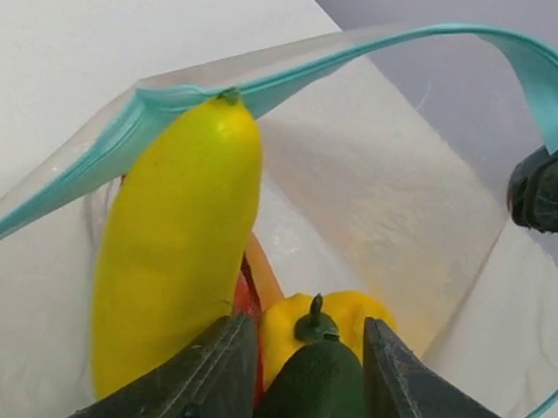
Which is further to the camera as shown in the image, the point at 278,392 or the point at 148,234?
the point at 278,392

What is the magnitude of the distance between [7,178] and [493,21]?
48.3 cm

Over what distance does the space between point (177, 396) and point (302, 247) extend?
1.364ft

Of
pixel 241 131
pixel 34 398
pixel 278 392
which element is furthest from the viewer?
pixel 34 398

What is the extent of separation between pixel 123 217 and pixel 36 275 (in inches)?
11.46

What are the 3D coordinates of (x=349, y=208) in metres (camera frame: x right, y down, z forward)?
(0.067, 0.000, 0.556)

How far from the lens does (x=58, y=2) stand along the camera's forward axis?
0.534 meters

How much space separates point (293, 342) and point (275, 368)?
16 mm

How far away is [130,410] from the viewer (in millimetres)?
85

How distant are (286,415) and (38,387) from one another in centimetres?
21.0

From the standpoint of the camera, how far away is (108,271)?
0.468 feet

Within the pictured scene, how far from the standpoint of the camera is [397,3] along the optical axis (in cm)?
67.6

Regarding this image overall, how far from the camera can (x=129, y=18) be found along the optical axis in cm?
55.9

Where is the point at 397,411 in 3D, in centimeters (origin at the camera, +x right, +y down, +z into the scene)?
(1.7, 2.9, 8.3)

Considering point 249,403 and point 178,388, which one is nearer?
point 178,388

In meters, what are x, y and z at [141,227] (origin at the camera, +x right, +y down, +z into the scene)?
(-0.030, 0.004, 0.136)

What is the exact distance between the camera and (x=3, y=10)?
0.504 meters

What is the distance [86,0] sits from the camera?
1.803ft

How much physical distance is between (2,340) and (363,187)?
34.4 centimetres

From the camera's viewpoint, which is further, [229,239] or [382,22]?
[382,22]

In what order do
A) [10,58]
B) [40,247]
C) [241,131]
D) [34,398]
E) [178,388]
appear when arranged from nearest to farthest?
1. [178,388]
2. [241,131]
3. [34,398]
4. [40,247]
5. [10,58]

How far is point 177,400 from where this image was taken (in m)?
0.088

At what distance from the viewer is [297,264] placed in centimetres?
49.1
